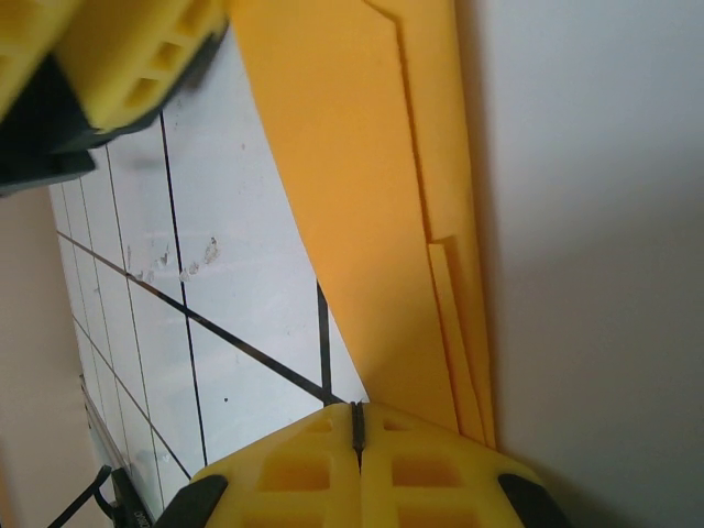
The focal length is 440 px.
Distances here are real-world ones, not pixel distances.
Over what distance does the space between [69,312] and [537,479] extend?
608mm

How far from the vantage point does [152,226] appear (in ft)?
0.659

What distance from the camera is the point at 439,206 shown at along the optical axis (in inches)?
2.59

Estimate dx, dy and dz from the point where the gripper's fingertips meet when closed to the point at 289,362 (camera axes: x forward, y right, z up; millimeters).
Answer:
(29, -19, 8)

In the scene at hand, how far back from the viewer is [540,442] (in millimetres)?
66

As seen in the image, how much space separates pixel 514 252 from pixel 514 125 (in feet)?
0.059

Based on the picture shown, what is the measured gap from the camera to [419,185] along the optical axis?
0.067 metres

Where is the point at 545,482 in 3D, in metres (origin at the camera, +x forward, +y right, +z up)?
(0.067, 0.030, -0.033)

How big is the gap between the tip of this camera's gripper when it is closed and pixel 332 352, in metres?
0.020

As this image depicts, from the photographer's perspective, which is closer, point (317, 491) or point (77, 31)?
point (317, 491)

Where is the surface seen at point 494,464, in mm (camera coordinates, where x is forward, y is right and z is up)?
(65, 22, -30)

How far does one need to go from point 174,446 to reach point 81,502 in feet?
0.590

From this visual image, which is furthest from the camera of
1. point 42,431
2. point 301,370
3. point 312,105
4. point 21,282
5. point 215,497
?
point 42,431

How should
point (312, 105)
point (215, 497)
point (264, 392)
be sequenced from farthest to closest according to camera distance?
point (264, 392)
point (312, 105)
point (215, 497)

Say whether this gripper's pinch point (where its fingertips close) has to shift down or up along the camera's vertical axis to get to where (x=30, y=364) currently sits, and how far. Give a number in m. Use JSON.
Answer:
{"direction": "down", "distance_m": 0.083}

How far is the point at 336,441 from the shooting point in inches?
2.89

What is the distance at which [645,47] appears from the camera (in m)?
0.048

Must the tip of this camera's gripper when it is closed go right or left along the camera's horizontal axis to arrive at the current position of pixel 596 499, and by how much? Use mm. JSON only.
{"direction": "right", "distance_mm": 33}

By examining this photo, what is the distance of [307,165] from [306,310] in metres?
0.040

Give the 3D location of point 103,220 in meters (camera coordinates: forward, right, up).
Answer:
(0.282, -0.162, 0.032)

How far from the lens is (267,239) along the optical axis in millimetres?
119

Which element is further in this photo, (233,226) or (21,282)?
(21,282)

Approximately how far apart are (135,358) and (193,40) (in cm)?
23.6

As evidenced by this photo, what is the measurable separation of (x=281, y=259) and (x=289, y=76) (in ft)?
0.158

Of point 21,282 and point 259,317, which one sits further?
point 21,282

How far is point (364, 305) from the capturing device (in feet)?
0.273

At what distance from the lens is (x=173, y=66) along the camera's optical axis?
0.347 feet
